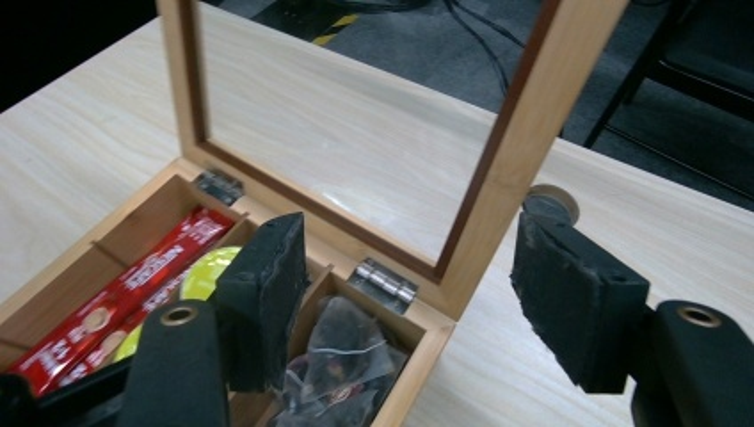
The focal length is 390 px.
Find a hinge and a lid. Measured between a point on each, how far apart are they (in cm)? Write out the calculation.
Hinge: at (372, 280), depth ≈ 22.9 cm
Lid: at (262, 86), depth ≈ 23.9 cm
Offset across the image ≈ 13.7 cm
Depth offset = 23.9 - 22.9 = 1.0 cm
Distance = √(offset across the image² + depth offset²) = √(13.7² + 1.0²) = 13.7 cm
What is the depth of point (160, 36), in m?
0.494
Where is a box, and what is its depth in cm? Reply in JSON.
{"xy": [575, 24], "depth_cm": 12.4}
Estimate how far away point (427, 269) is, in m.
0.215
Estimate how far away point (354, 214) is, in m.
0.233
